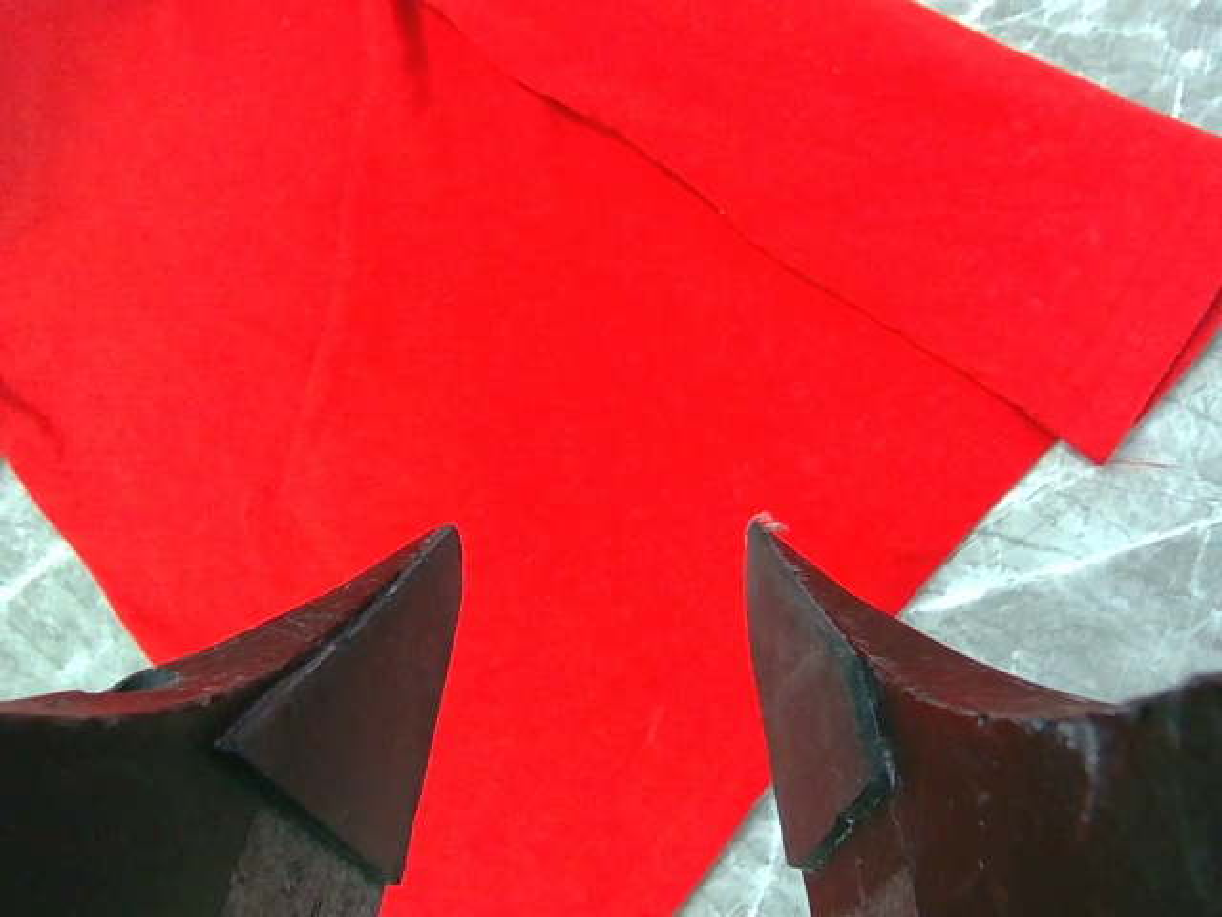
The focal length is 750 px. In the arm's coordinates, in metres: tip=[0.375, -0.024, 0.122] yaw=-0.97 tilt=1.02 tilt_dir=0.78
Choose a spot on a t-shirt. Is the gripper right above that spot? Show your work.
T-shirt: at (480, 287)
Going straight down, the gripper lands at: (705, 548)
Offset right in the picture ≈ -0.084 m
Offset up in the picture ≈ 0.098 m
Picture right, in the arm's axes = (cos(yaw), sin(yaw)) = (cos(-0.97), sin(-0.97)) = (0.565, -0.825)
Picture up, in the arm's axes = (-sin(yaw), cos(yaw)) = (0.825, 0.565)
Move = offset right × picture right + offset up × picture up = -0.084 × (0.565, -0.825) + 0.098 × (0.825, 0.565) = (0.033, 0.125) m
New position = tip + move = (0.375, -0.024) + (0.033, 0.125) = (0.408, 0.101) m
Distance to move = √(0.033² + 0.125²) = 0.129 m
Lined up (within 0.02 m)? 0.129 ≥ 0.02, so no
